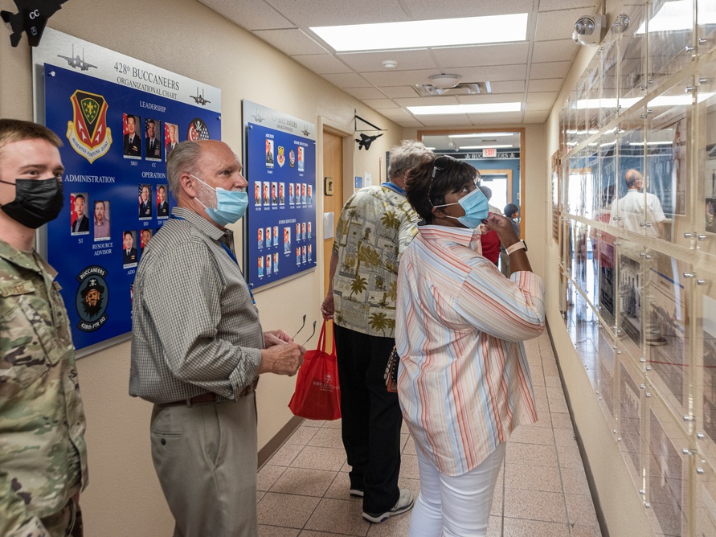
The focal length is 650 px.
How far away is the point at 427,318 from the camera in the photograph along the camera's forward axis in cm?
193

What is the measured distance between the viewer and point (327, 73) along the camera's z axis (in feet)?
15.9

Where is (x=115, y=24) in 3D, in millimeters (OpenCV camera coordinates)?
(-906, -911, 2403)

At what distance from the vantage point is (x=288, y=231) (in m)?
4.20

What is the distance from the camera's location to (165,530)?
281 centimetres

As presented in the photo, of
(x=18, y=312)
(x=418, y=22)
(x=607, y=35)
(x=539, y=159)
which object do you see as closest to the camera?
(x=18, y=312)

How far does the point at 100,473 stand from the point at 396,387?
1.12m

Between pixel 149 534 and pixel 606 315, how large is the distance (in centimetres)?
207

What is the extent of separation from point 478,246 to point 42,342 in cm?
134

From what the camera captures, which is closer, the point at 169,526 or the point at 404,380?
the point at 404,380

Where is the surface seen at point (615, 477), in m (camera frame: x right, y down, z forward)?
(1.03, 0.83, 2.58)

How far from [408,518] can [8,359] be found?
226 centimetres

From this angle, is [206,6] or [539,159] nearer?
[206,6]

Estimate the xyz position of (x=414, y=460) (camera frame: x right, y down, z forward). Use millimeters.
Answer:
(333, 1134, 3828)

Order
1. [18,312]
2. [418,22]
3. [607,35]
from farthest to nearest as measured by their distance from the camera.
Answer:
[418,22] > [607,35] > [18,312]

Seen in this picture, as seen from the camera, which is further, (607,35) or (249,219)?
(249,219)

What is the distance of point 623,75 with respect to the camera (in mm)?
2217

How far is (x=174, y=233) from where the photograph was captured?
180 centimetres

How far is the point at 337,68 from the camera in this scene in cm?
466

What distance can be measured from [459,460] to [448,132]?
24.7ft

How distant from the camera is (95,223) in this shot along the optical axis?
2231 millimetres

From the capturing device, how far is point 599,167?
2.79 meters

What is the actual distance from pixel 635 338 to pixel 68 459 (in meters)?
1.66
